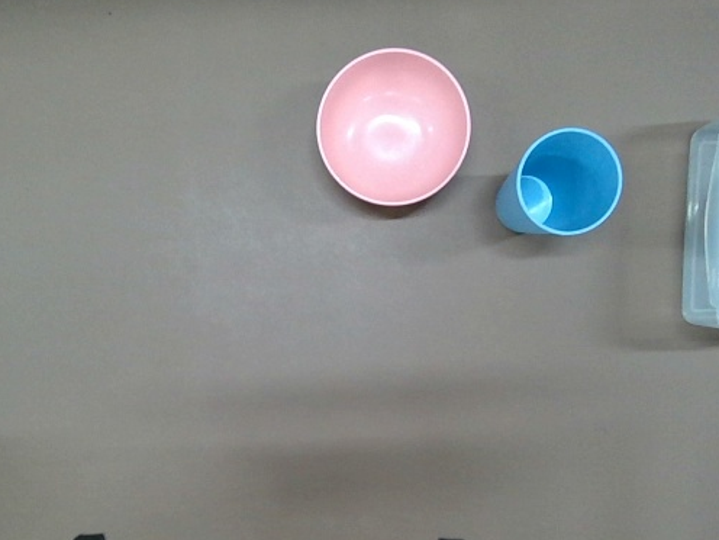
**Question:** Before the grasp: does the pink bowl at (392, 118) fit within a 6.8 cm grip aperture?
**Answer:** no

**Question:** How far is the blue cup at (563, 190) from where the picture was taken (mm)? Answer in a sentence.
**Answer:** The depth of the blue cup at (563, 190) is 521 mm.

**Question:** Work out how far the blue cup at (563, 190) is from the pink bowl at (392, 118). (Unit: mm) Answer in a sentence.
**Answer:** The 3D distance between the blue cup at (563, 190) and the pink bowl at (392, 118) comes to 174 mm.

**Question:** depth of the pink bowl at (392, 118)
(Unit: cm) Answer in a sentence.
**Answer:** The distance from the camera to the pink bowl at (392, 118) is 53.2 cm.

